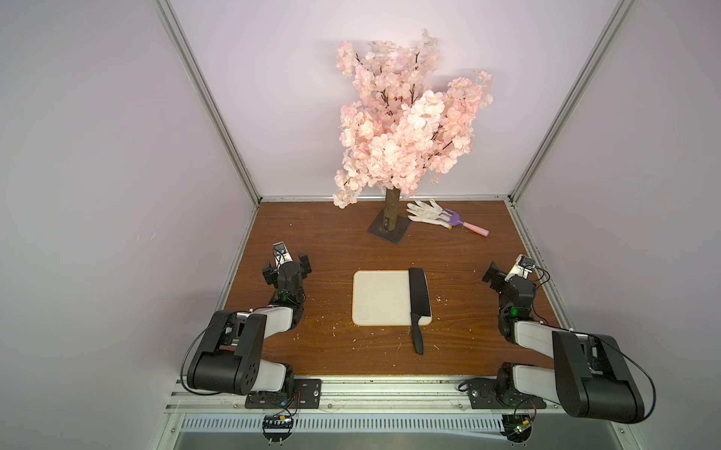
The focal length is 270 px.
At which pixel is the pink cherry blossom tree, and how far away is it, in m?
(397, 132), 0.617 m
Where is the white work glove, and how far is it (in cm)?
(418, 210), 118.7 cm
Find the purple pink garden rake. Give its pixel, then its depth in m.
(455, 220), 1.136 m
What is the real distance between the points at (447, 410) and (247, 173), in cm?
110.4
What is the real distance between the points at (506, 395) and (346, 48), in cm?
94.6
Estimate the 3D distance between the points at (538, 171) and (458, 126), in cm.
56.9
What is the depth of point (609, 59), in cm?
78.6
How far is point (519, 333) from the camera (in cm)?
63.5
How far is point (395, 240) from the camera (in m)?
1.093
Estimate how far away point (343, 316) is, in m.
0.892
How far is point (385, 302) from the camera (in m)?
0.909
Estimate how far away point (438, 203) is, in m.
1.215
